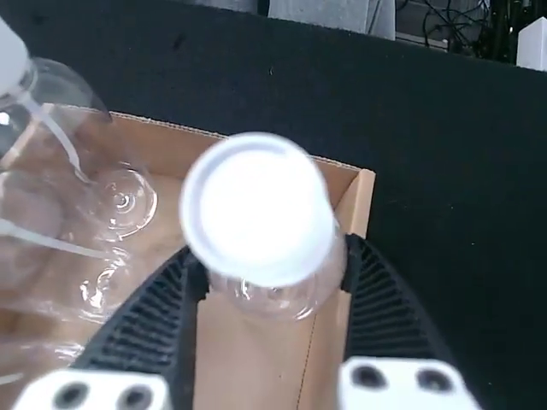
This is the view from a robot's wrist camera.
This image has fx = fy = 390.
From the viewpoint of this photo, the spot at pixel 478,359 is 175 millimeters away.
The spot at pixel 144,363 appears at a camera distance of 86 millimeters.
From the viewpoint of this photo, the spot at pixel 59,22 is 255 millimeters away.
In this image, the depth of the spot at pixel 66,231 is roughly 196 millimeters.
